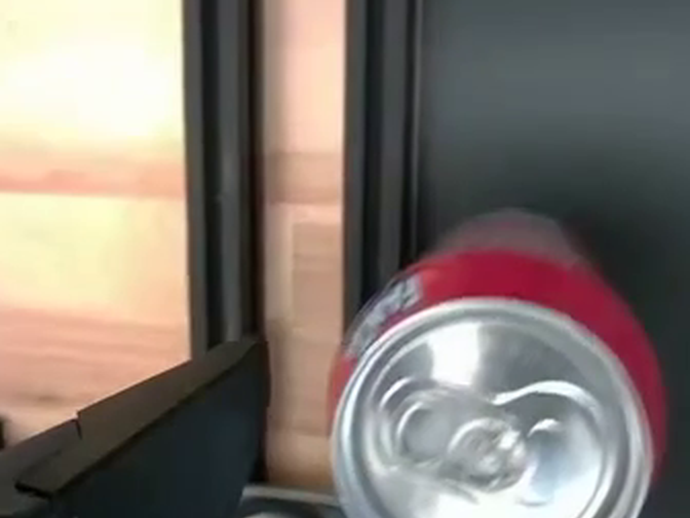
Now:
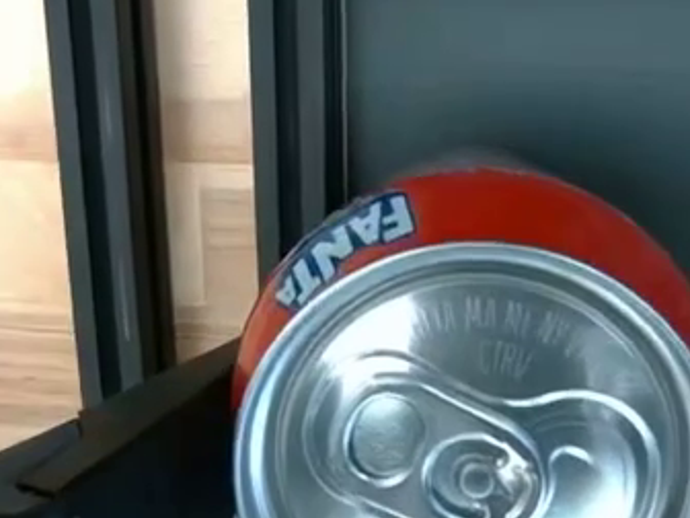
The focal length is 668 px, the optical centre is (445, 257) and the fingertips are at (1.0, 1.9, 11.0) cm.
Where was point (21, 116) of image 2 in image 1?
[155, 161]
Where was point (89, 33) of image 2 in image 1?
[216, 98]
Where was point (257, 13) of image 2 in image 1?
[352, 80]
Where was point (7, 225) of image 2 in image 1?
[137, 250]
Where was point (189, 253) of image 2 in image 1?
[282, 276]
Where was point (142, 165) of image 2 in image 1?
[250, 206]
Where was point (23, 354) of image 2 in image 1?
[140, 357]
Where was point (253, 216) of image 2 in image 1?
[340, 249]
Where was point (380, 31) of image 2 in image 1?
[448, 96]
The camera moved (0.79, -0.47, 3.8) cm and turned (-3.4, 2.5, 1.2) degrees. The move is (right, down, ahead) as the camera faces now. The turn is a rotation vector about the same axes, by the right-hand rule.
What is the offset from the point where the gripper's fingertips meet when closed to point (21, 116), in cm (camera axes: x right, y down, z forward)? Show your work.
Same point in image 1: (155, 161)
Lens distortion: small
With the camera's turn undone = (155, 161) rotated by (3.4, -2.5, -1.2) degrees = (114, 124)
Disparity in x = 114 - 21 = 93 px
Pixels from centre = 114 - 445 = -331 px
Depth = (focal length * move right - pixels from centre * move ahead) / disparity = (668 * 0.79 - (-331) * 3.8) / 93 = (527.72 - (-1257.8)) / 93 = 1785.52 / 93 = 19.2 cm
Right of the camera ~ -12.4 cm
Down from the camera ~ -4.1 cm
Offset = (right, down, depth) - fingertips = (-12.4, -4.1, 19.2) - (1.0, 1.9, 11.0) = (-13.4, -6.0, 8.2) cm
Would closing now pinch that exact spot? no
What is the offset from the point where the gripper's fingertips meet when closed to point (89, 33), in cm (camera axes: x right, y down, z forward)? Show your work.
Same point in image 1: (216, 98)
Lens distortion: small
With the camera's turn undone = (216, 98) rotated by (3.4, -2.5, -1.2) degrees = (175, 58)
Disparity in x = 175 - 89 = 86 px
Pixels from centre = 175 - 445 = -270 px
Depth = (focal length * move right - pixels from centre * move ahead) / disparity = (668 * 0.79 - (-270) * 3.8) / 86 = (527.72 - (-1026)) / 86 = 1553.72 / 86 = 18.1 cm
Right of the camera ~ -9.8 cm
Down from the camera ~ -6.1 cm
Offset = (right, down, depth) - fingertips = (-9.8, -6.1, 18.1) - (1.0, 1.9, 11.0) = (-10.8, -8.0, 7.1) cm
Would closing now pinch that exact spot? no
